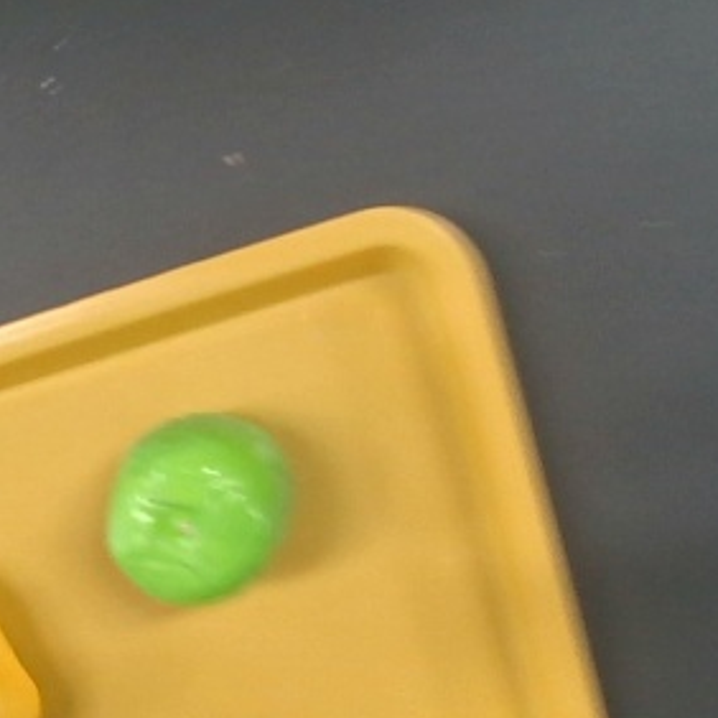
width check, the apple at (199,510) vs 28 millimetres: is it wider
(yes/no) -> Yes
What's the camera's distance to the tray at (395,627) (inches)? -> I'd estimate 16.6 inches.
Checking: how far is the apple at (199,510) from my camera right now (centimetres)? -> The apple at (199,510) sits about 34.6 centimetres away.
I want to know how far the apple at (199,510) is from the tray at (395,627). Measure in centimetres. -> Roughly 12.2 centimetres in a straight line.
